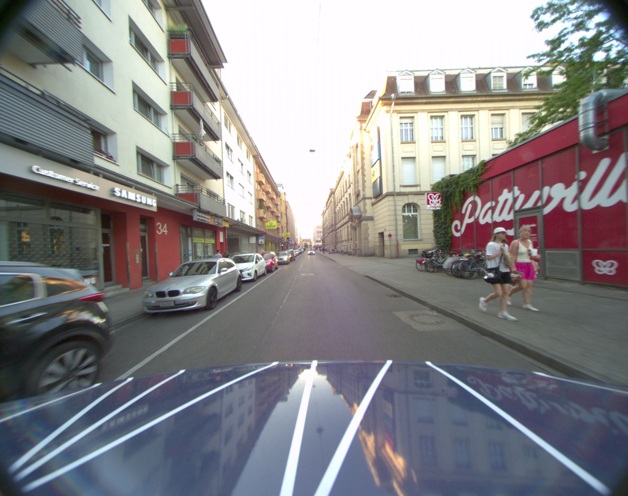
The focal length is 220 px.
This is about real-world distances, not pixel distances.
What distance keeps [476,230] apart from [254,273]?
36.5 ft

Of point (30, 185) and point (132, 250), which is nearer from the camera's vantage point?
point (30, 185)

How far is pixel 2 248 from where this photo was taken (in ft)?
18.3

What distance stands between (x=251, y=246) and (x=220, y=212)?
46.4ft

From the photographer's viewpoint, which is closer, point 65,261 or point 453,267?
point 453,267

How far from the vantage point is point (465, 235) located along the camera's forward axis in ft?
37.7

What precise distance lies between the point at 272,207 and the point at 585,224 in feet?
140

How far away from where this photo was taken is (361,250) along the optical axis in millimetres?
30928

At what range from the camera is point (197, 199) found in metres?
12.3

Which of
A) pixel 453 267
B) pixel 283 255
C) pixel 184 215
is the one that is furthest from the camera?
pixel 283 255

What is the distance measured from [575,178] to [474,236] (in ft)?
14.6

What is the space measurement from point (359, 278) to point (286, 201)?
213ft

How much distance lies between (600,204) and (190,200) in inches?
630

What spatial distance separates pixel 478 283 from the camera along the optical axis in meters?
4.46

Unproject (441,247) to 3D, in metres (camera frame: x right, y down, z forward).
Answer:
(7.56, -0.16, 13.24)

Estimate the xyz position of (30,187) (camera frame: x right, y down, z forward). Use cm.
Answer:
(-635, -140, 492)

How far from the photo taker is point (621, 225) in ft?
18.8

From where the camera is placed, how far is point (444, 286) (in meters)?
8.32

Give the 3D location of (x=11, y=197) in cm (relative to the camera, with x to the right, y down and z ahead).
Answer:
(-773, -135, 560)

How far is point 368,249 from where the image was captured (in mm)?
29686

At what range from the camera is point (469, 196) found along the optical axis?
11020 mm

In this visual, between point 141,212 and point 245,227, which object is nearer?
point 141,212

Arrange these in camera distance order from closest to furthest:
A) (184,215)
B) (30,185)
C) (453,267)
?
(30,185), (453,267), (184,215)
